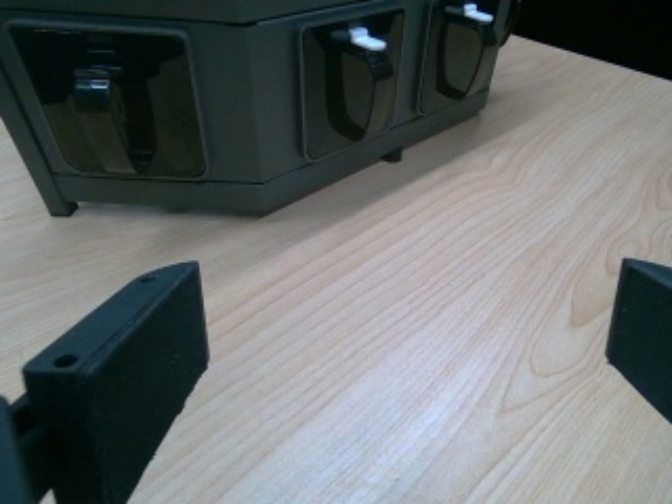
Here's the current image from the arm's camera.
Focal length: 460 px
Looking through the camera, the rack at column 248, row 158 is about 12 inches away.
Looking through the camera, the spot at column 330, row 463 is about 8 inches away.
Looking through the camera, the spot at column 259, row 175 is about 13 inches away.
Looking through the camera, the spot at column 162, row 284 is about 3 inches away.
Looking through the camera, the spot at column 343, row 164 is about 15 inches away.
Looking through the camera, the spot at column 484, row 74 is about 17 inches away.
